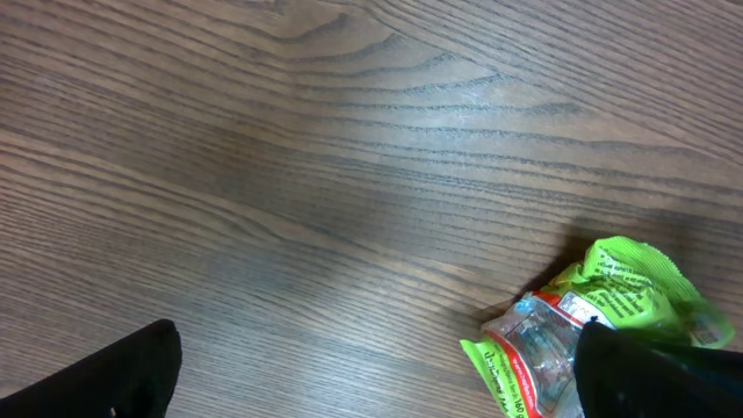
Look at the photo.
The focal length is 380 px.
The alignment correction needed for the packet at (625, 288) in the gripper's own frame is 14.6 cm to the right and 6.3 cm down.
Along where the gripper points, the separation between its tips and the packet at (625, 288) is 10.3 cm.
